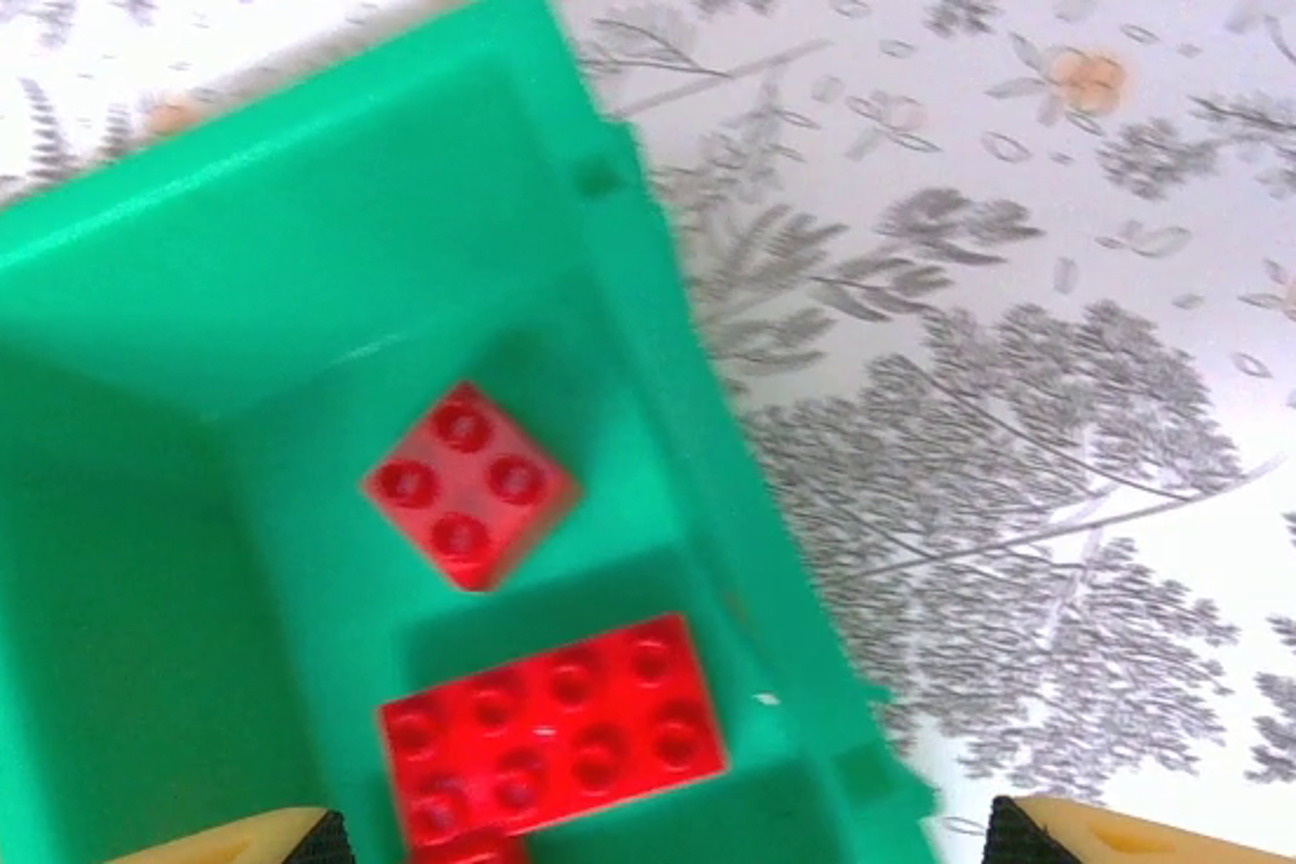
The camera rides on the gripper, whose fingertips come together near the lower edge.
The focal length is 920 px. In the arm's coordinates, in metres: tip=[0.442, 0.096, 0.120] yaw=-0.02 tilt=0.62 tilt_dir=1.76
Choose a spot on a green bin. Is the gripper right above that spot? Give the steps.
Green bin: pixel (113, 524)
Where the gripper would land: (727, 756)
Error right in the picture ≈ -0.105 m
Error up in the picture ≈ 0.043 m
Picture right, in the arm's axes = (cos(yaw), sin(yaw)) = (cos(-0.02), sin(-0.02)) = (1.000, -0.020)
Picture up, in the arm's axes = (-sin(yaw), cos(yaw)) = (0.020, 1.000)
Move = error right × picture right + error up × picture up = -0.105 × (1.000, -0.020) + 0.043 × (0.020, 1.000) = (-0.104, 0.045) m
Goal = tip + move = (0.442, 0.096) + (-0.104, 0.045) = (0.338, 0.141) m
Length of the move = √((-0.104)² + 0.045²) = 0.113 m
Lined up (within 0.02 m)? 0.113 ≥ 0.02, so no
